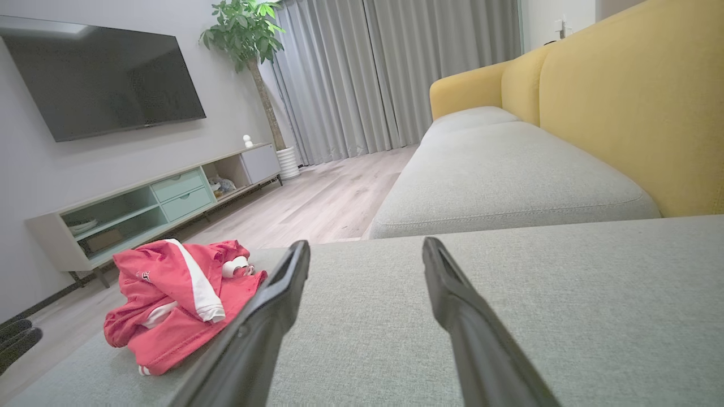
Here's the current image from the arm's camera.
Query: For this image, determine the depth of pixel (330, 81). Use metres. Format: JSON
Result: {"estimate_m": 3.596}
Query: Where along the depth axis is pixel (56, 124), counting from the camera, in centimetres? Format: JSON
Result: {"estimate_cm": 159.3}
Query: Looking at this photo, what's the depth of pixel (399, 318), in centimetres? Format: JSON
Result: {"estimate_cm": 27.4}
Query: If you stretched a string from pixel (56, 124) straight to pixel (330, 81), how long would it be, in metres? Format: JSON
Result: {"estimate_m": 2.762}
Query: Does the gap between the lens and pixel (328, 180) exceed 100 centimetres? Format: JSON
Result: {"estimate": true}
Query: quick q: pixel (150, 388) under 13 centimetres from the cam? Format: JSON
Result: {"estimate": false}
